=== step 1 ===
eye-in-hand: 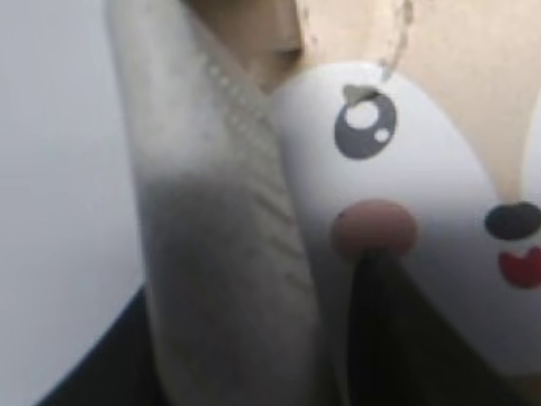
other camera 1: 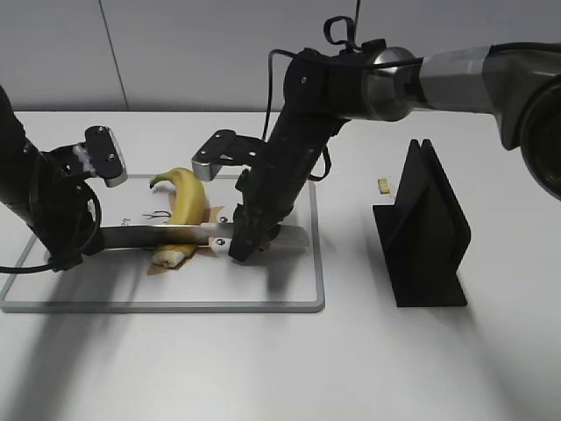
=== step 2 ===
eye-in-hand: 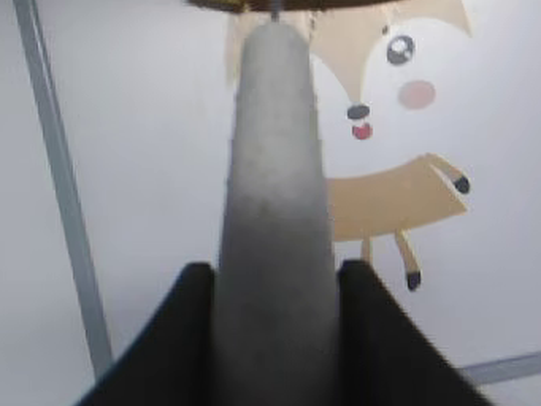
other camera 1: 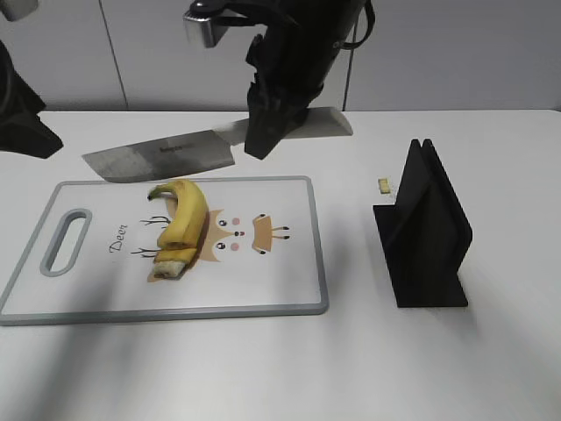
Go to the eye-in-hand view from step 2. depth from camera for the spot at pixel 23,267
The camera is 302 millimeters from the spot at pixel 23,267.
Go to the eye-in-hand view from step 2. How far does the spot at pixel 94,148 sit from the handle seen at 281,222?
~197 millimeters
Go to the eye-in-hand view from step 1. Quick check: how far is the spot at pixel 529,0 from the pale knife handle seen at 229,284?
Around 64 millimeters, point to point.
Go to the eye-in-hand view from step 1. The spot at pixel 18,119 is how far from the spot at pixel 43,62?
~11 millimeters
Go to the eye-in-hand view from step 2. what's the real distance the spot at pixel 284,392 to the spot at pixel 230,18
Roughly 209 millimeters.
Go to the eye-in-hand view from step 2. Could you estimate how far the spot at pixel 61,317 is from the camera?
Roughly 304 millimeters.
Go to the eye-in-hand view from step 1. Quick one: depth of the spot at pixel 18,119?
The spot at pixel 18,119 sits about 139 millimeters away.
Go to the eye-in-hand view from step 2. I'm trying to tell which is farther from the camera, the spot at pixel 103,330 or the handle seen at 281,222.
That's the spot at pixel 103,330.
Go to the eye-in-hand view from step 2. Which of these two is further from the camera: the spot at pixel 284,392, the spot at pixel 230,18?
The spot at pixel 230,18, I'd say.
